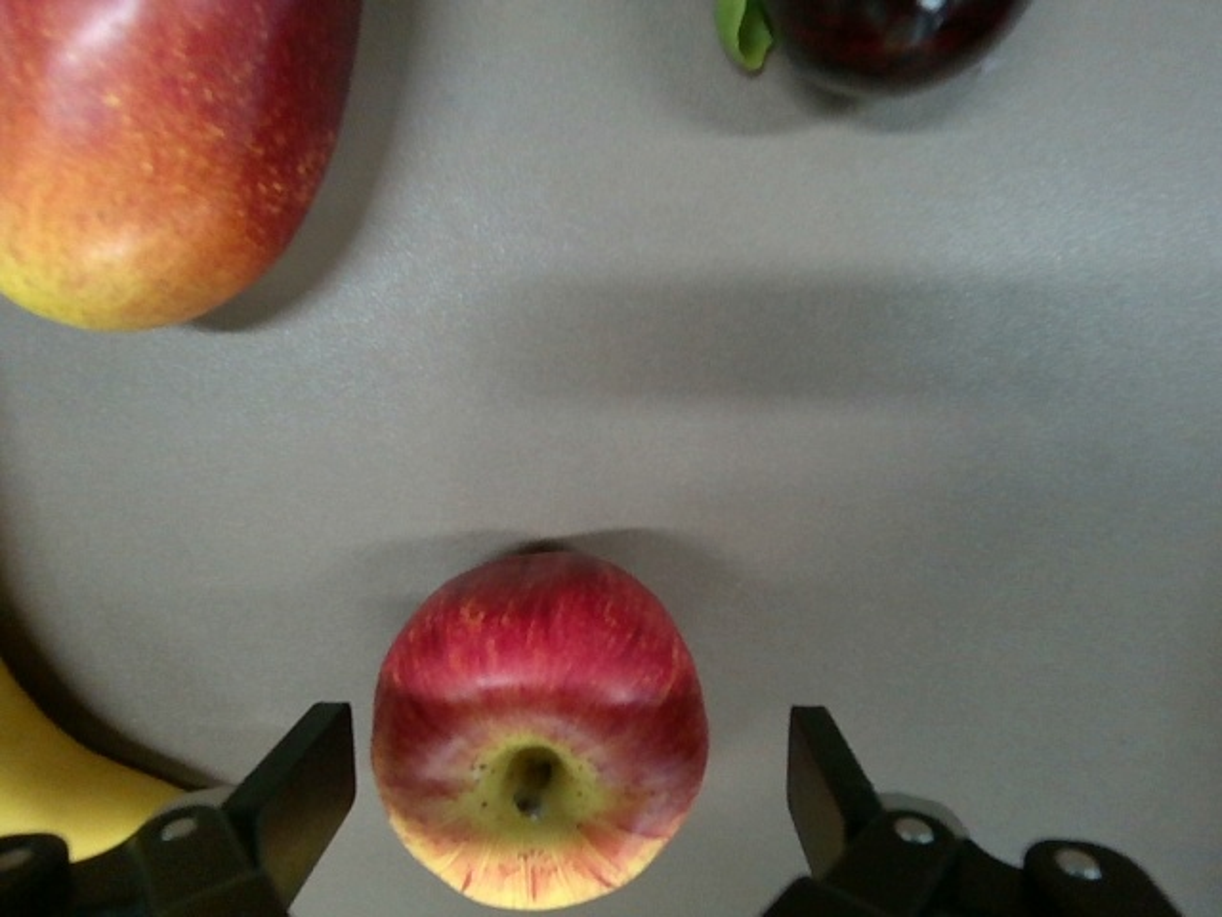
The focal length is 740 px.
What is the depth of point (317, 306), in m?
0.188
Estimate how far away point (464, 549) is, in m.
0.202
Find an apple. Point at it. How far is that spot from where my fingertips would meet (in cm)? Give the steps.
Where the fingertips would meet: pixel (570, 746), depth ≈ 16.4 cm
Apple: pixel (541, 726), depth ≈ 14.2 cm
Forward = object depth − fingertip depth = 14.2 − 16.4 = -2.2 cm
Right of the fingertips ≈ -0.4 cm
Down from the fingertips ≈ -1.2 cm
Distance = √(forward² + right² + down²) = √((-2.2)² + (-0.4)² + (-1.2)²) = 2.5 cm
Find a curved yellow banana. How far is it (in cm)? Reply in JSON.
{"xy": [65, 791], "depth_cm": 19.1}
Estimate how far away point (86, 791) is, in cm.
19.4
